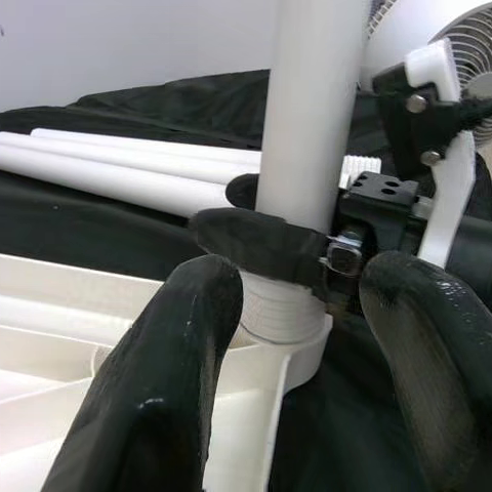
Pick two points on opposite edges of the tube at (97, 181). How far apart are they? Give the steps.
Real span ≈ 2.7 cm
Opposite edges: (96, 194), (101, 163)
Span in pixels = √((101 - 96)² + (194 - 163)²) = 31 px
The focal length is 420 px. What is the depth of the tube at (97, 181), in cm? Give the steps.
Distance = focal length × real span / span in pixels = 420 × 2.7 / 31 = 36.6 cm
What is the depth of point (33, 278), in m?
0.249
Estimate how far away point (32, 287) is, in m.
0.251
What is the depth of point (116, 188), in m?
0.365
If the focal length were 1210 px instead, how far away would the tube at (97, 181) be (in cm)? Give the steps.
Distance = focal length × real span / span in pixels = 1210 × 2.7 / 31 = 105.4 cm
